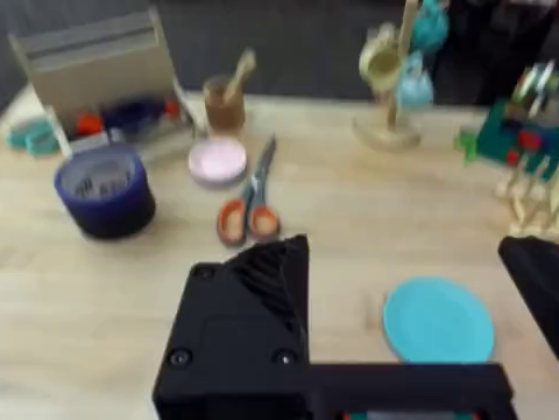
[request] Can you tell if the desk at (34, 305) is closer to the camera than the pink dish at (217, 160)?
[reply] Yes.
